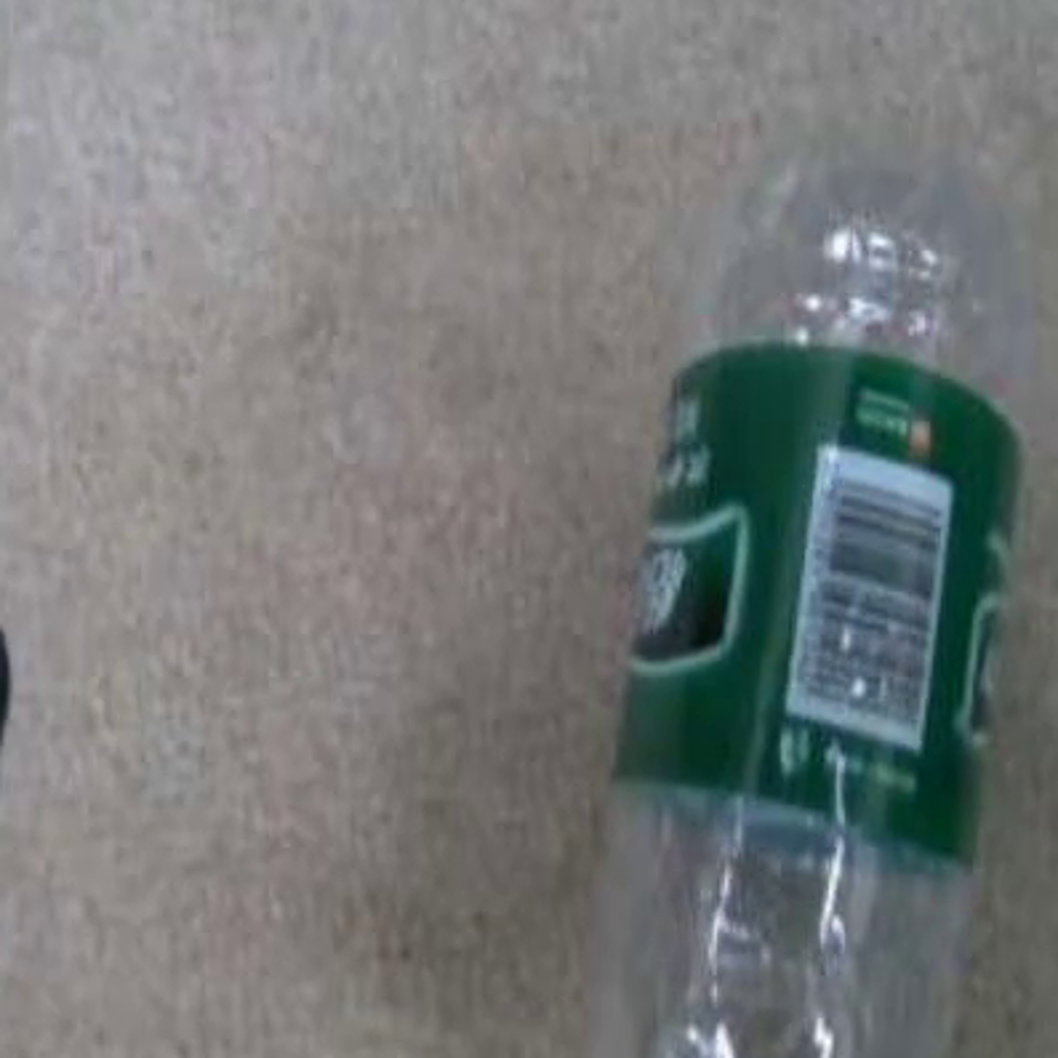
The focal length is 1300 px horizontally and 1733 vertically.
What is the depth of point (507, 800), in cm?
25.3
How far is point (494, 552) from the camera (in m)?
0.260
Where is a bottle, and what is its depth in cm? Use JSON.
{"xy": [830, 526], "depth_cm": 19.0}
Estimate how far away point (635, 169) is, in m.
0.274
